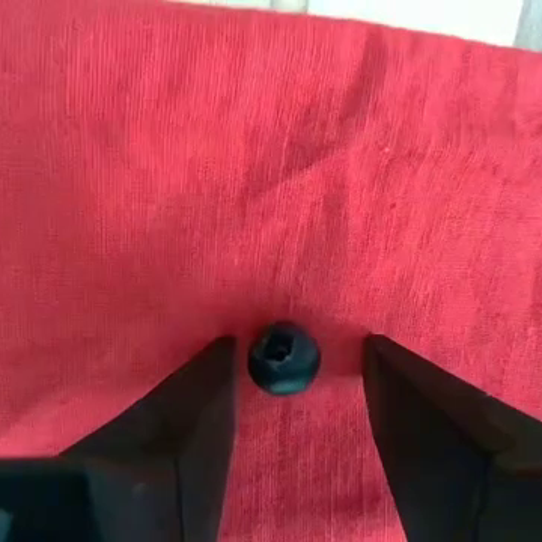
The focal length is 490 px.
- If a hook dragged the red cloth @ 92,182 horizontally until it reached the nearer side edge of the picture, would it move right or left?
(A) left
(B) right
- (A) left
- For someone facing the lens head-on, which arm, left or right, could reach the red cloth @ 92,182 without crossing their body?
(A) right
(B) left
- (A) right
